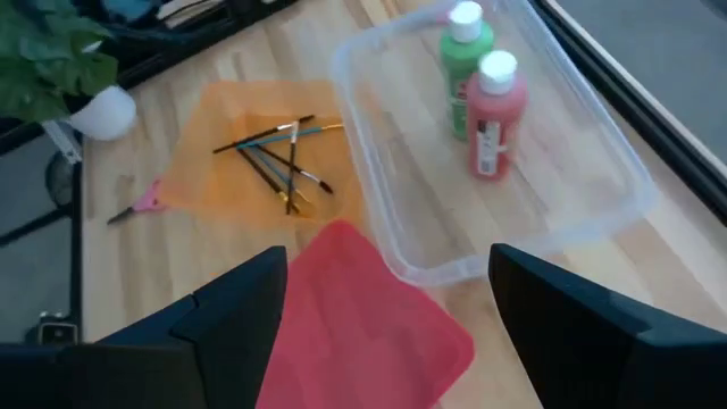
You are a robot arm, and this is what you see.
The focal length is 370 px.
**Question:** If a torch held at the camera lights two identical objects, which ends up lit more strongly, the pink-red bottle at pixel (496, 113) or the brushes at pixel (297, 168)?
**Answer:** The pink-red bottle.

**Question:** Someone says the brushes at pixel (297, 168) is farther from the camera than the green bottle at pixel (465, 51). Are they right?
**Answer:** Yes.

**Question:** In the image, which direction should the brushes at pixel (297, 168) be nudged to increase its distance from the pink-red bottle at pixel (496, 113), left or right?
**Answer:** Left.

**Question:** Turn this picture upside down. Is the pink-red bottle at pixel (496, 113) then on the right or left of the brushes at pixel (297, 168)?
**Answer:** Left.

